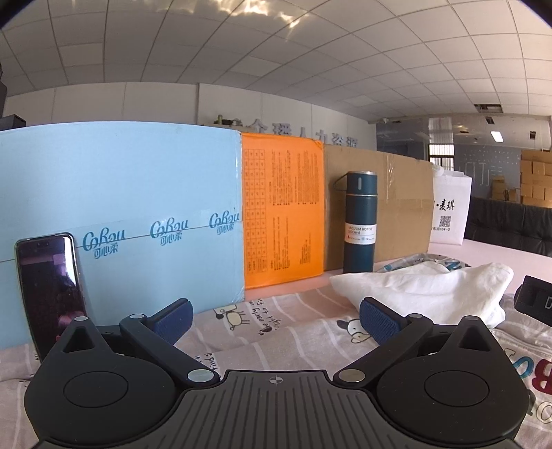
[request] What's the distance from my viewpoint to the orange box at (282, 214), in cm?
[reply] 47.9 centimetres.
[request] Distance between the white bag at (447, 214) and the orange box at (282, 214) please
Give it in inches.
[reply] Estimated: 25.5 inches.
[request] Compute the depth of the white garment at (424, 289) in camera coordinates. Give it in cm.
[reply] It's 32.2 centimetres away.
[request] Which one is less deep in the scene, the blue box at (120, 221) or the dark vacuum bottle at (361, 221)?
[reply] The blue box, it seems.
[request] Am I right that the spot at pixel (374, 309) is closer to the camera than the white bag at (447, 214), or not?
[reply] Yes
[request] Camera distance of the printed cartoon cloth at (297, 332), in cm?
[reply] Estimated at 27.5 centimetres.
